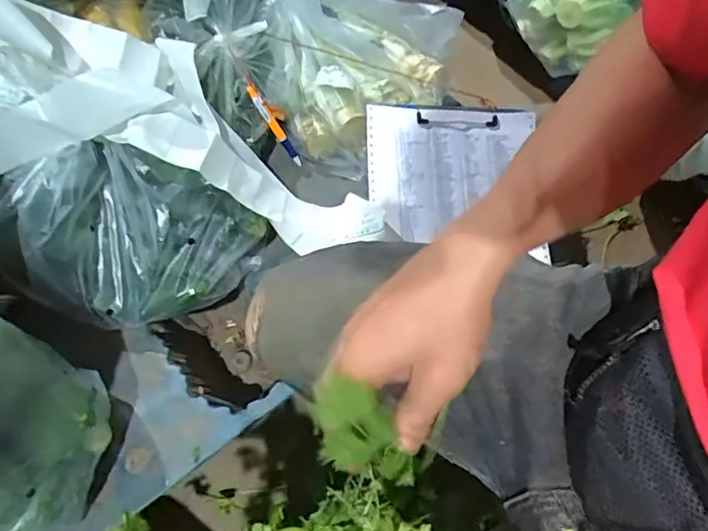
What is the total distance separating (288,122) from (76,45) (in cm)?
28.1

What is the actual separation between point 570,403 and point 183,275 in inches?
17.60

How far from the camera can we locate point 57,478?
0.548 metres

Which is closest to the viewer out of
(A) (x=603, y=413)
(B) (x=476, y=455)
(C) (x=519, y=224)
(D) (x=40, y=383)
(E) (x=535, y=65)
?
(C) (x=519, y=224)

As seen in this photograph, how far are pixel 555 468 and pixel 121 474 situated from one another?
470mm

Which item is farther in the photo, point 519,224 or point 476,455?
point 476,455

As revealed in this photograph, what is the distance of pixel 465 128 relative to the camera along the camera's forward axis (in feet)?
2.520

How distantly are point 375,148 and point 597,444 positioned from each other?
18.42 inches

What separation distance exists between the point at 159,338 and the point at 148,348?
1.7 centimetres

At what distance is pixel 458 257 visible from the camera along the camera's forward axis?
0.326m

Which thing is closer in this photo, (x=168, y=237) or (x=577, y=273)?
(x=577, y=273)

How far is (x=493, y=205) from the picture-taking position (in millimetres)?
346

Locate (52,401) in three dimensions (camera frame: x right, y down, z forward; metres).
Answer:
(-0.297, 0.134, 0.546)

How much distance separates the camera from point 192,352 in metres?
0.817

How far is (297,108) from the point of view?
807mm

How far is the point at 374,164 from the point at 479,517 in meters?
0.471

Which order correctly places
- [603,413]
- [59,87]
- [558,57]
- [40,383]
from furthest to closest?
[558,57], [59,87], [40,383], [603,413]

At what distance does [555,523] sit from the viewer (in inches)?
14.85

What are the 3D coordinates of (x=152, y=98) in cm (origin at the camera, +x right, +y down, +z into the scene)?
(-22.7, -18.8, 62.3)

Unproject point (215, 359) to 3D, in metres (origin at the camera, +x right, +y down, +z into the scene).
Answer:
(-0.207, 0.140, 0.828)

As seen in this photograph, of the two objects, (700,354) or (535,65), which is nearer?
(700,354)

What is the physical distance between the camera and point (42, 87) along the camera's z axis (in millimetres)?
632

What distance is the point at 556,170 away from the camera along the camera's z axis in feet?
1.142
